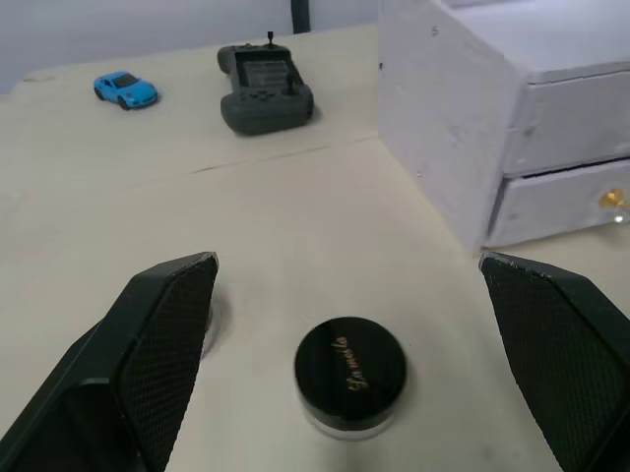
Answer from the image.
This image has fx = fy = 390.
Turning the picture a quarter turn counterclockwise, is the black compact then below or above the blue toy car?
above
With the camera held level facing north, which way from centre lies the blue toy car, west or east?
west
